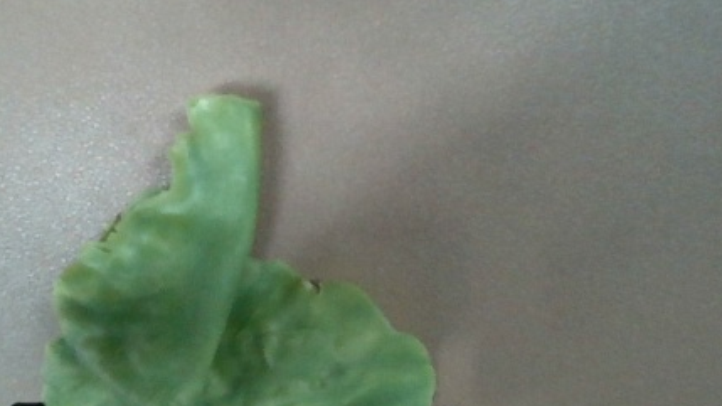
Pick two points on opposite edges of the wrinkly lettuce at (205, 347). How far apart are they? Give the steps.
Real size ≈ 9.0 cm
Edges: (61, 338), (428, 361)
Size in pixels = sqrt((428 - 61)^2 + (361 - 338)^2) = 368 px
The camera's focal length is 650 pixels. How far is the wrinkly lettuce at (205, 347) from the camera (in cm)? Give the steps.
Distance from the camera = focal length * real size / size in pixels = 650 * 9.0 / 368 = 15.9 cm
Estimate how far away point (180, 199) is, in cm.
15.0
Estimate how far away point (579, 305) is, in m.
0.162
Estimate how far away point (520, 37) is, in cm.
15.1
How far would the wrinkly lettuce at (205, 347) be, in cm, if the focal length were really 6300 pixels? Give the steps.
Distance from the camera = focal length * real size / size in pixels = 6300 * 9.0 / 368 = 154.1 cm
